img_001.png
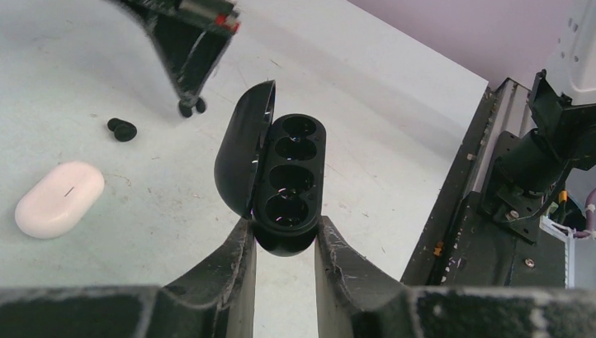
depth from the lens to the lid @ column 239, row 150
Depth: 11.8 cm.
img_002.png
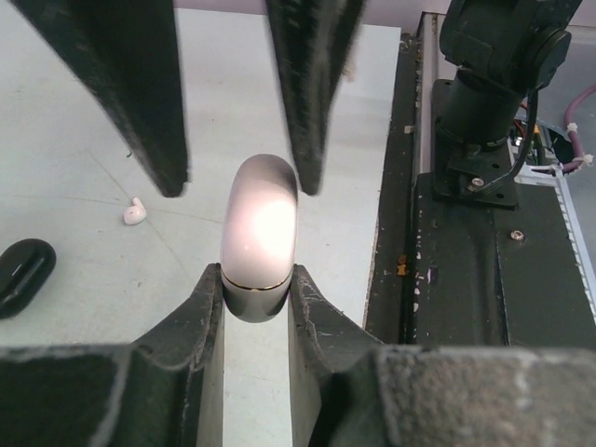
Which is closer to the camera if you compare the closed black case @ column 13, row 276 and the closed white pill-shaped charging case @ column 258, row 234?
Going with the closed white pill-shaped charging case.
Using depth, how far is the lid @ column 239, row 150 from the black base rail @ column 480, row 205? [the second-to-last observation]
36.7 cm or so.
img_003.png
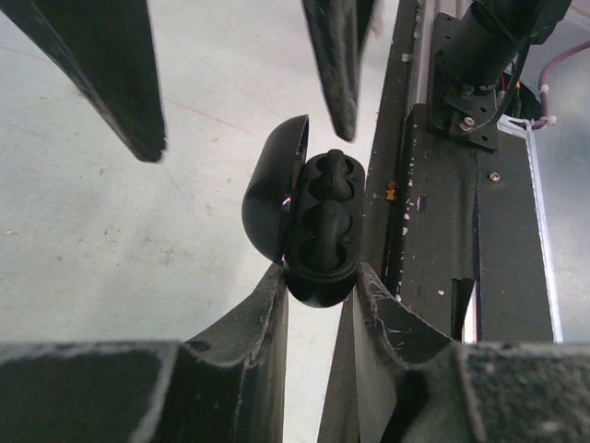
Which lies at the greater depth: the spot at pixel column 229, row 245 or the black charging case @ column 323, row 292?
The spot at pixel column 229, row 245 lies farther out.
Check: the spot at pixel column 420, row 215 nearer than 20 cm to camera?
no
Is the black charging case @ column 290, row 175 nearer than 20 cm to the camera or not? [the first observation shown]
yes
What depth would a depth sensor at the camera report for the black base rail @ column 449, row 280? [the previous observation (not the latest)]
It's 30.5 cm away.
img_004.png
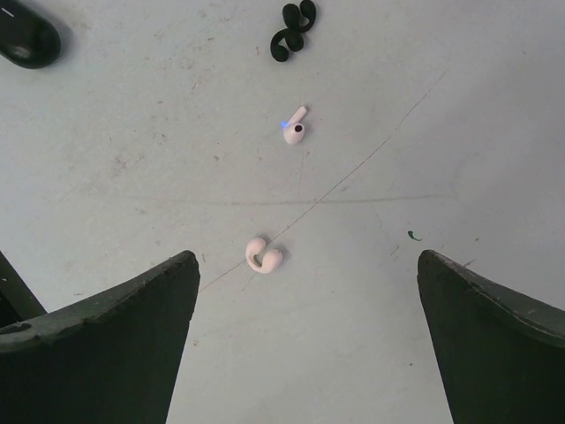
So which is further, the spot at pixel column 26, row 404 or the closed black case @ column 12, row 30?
My answer is the closed black case @ column 12, row 30.
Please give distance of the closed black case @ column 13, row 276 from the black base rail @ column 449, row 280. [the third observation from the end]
approx 31.7 cm
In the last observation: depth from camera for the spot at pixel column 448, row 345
Somewhere near 11.2 cm.
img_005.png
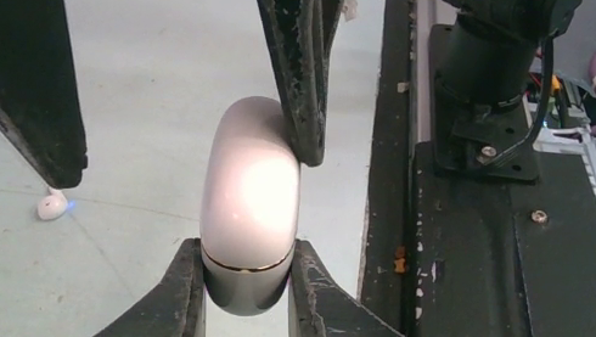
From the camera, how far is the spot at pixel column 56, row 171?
I'd estimate 13.2 cm.
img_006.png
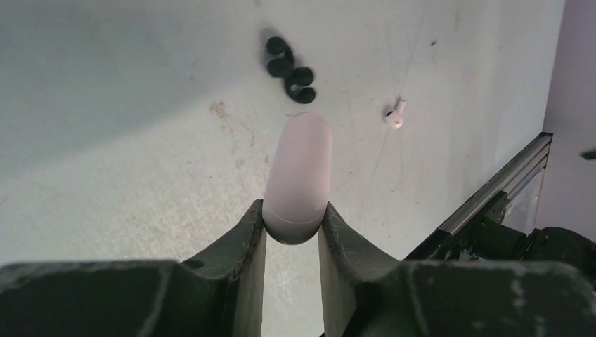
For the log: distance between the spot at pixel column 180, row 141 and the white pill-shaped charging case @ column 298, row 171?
Close to 9.9 cm.
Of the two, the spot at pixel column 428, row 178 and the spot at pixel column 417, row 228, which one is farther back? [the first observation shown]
the spot at pixel column 428, row 178
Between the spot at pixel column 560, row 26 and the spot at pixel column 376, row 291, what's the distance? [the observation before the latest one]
Straight line: 20.7 cm.
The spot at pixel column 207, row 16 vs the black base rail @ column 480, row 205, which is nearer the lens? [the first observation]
The spot at pixel column 207, row 16 is the nearer one.
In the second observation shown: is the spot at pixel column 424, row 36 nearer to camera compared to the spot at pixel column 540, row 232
no
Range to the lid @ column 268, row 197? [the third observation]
I'd estimate 11.8 cm.
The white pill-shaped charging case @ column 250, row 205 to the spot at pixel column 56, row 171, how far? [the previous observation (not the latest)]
approx 5.6 cm
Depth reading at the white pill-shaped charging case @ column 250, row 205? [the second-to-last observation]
Around 11.3 cm.
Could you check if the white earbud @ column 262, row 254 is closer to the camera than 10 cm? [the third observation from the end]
no
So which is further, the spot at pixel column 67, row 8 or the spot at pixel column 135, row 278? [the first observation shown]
The spot at pixel column 67, row 8, by depth.
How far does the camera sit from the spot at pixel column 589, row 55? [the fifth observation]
The depth is 49.5 cm.
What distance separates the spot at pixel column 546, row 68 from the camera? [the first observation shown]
It's 37.0 cm away.
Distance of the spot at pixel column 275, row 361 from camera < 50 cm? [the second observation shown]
yes
